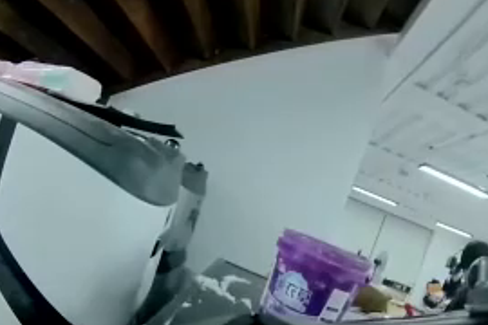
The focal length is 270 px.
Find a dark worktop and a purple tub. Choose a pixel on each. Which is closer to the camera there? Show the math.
Dark worktop: at (215, 280), depth: about 53.9 cm
Purple tub: at (319, 275), depth: about 38.4 cm
Comparison: 38.4 < 53.9
Answer: purple tub
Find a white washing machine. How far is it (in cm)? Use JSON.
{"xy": [60, 221], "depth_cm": 39.5}
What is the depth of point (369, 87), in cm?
171.4
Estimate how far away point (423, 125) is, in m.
2.873
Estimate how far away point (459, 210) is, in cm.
424.8
